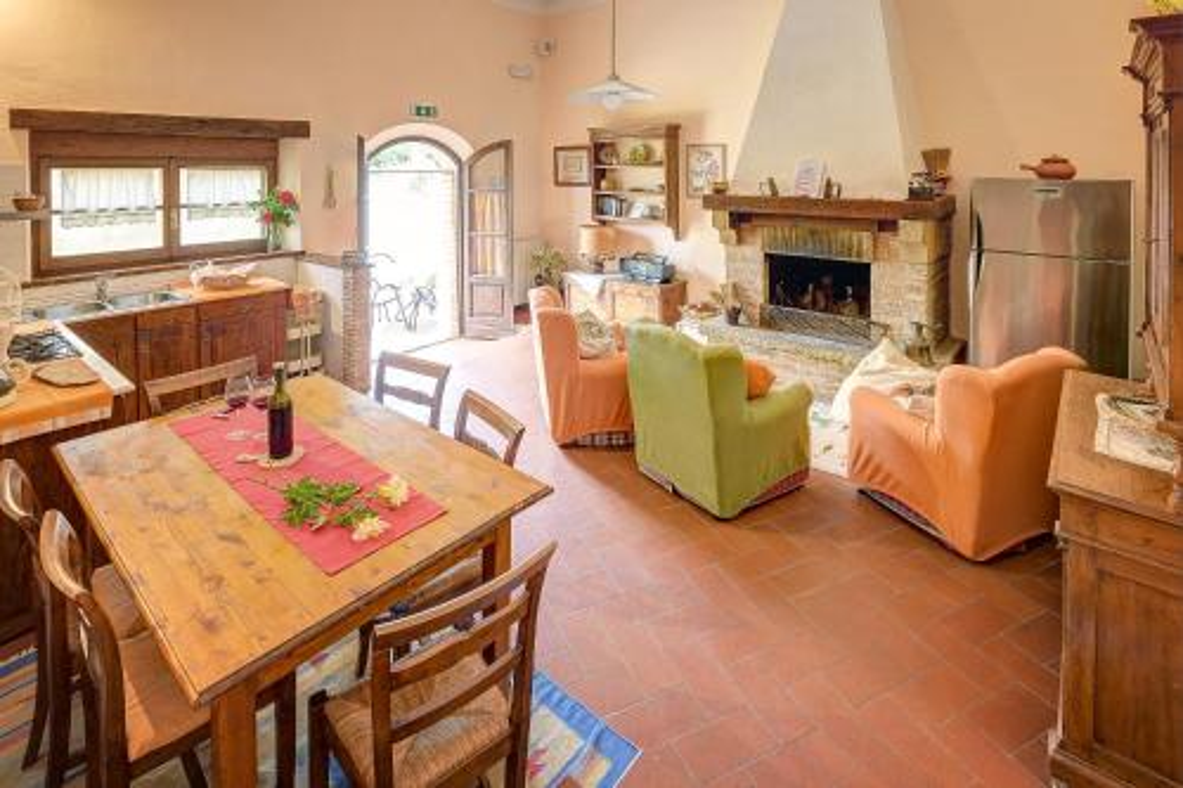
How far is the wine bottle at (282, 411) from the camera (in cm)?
244.5
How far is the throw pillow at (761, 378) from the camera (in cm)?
407.0
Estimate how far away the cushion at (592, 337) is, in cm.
512.1
